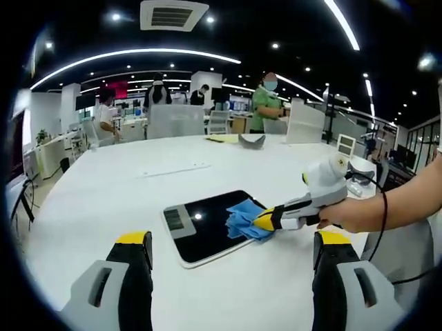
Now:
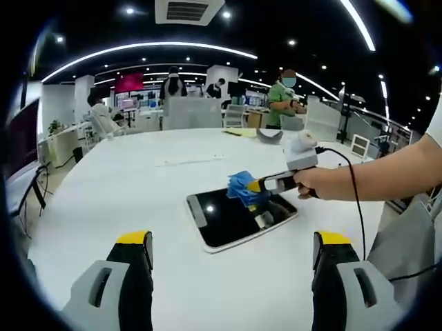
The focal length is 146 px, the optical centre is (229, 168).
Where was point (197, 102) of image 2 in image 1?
[180, 110]
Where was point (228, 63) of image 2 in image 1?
[212, 69]
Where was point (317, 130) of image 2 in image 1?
[301, 132]
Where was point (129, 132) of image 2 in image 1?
[114, 142]
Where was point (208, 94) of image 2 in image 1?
[192, 101]
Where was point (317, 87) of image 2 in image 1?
[300, 89]
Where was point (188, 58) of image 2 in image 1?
[172, 65]
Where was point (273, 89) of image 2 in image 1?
[258, 93]
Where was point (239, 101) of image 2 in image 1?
[223, 107]
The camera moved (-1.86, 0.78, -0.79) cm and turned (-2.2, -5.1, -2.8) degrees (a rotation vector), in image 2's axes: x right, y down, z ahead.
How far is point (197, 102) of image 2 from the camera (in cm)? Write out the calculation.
Same point in image 1: (180, 110)
Lens distortion: too large to triangulate
Depth by eye ~ 106.8 cm
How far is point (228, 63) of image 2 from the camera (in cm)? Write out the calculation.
Same point in image 1: (212, 69)
Lens distortion: too large to triangulate
Depth by eye ~ 492.2 cm
